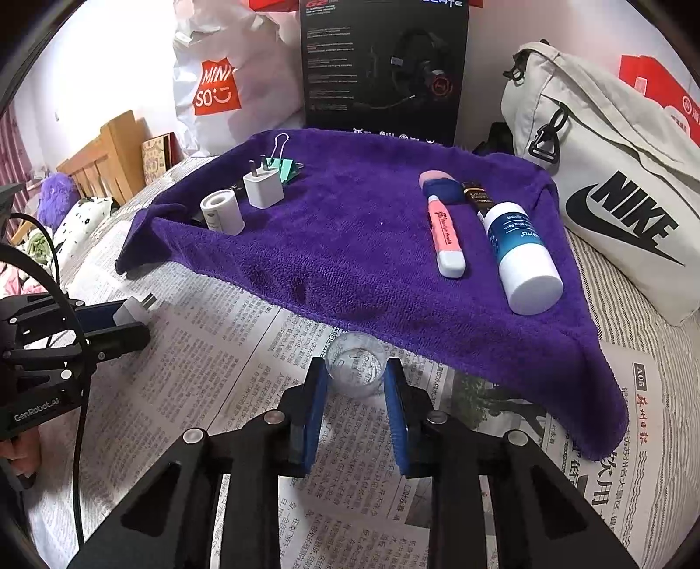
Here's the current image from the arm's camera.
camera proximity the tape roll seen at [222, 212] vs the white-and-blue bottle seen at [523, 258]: the white-and-blue bottle
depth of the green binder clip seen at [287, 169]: 24 centimetres
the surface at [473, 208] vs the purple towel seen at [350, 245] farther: the surface at [473, 208]
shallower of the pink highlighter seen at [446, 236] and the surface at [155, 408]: the surface at [155, 408]
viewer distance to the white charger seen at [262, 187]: 20 centimetres
